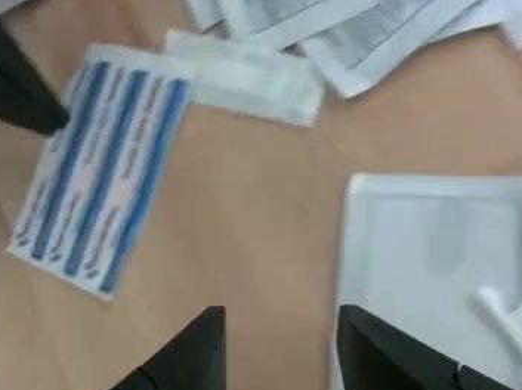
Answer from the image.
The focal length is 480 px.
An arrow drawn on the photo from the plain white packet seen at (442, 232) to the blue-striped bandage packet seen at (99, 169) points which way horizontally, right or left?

Left

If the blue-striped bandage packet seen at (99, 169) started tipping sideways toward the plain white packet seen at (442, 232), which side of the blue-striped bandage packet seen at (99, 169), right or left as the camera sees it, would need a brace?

Right

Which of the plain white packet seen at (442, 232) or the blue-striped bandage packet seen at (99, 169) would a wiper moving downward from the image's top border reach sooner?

The blue-striped bandage packet

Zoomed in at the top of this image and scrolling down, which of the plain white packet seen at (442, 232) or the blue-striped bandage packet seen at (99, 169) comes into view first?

The blue-striped bandage packet

